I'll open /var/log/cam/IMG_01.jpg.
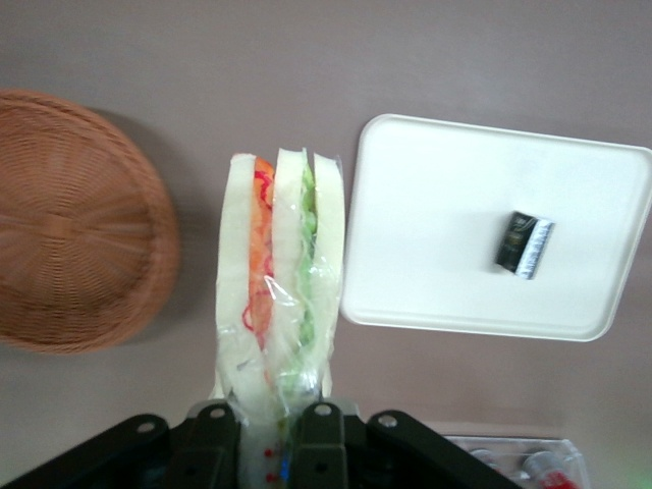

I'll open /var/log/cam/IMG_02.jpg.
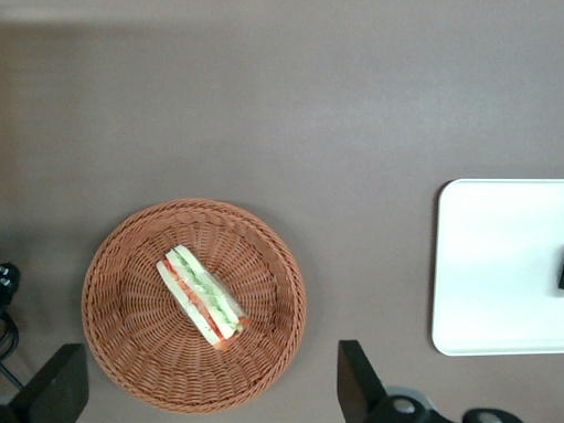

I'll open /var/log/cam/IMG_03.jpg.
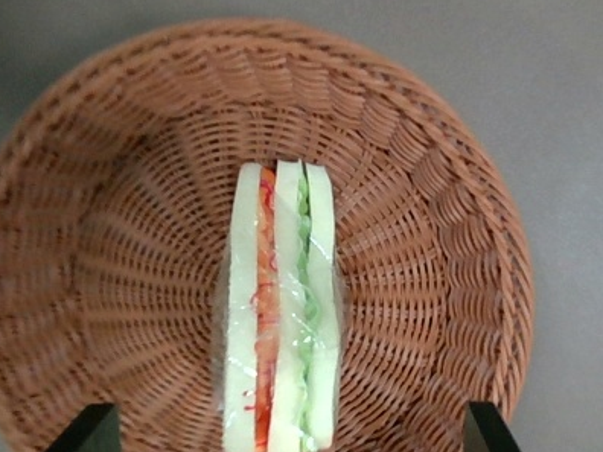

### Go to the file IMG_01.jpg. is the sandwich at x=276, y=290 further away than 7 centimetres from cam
Yes

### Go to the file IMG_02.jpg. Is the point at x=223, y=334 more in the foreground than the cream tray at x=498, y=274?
Yes

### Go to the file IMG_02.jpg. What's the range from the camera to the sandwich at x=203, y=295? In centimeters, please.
About 52.7 centimetres

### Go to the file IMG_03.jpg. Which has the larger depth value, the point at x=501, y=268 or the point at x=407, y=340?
The point at x=407, y=340

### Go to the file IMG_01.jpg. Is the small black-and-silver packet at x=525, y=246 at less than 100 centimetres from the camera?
Yes

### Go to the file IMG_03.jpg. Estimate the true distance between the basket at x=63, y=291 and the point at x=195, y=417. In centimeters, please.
About 10.7 centimetres

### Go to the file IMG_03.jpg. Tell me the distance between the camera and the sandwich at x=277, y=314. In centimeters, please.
About 26.6 centimetres

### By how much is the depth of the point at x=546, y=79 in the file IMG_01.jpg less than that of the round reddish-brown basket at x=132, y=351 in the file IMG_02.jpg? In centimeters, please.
13.0 centimetres

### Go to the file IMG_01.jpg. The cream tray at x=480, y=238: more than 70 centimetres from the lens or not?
No

